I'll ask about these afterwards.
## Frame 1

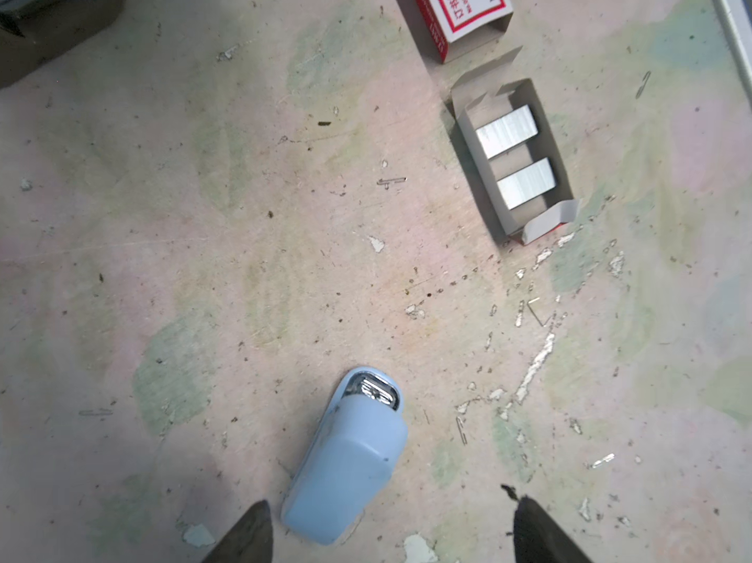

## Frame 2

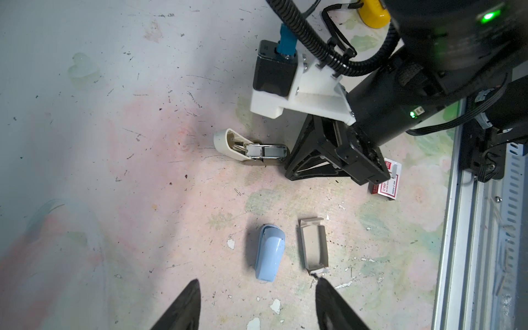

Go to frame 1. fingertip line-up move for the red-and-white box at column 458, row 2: 0.028 meters right, 0.126 meters up
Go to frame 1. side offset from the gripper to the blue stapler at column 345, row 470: 0.013 meters left
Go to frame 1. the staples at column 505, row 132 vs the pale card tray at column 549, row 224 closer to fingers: the pale card tray
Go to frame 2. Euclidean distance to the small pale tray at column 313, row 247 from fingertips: 0.180 meters
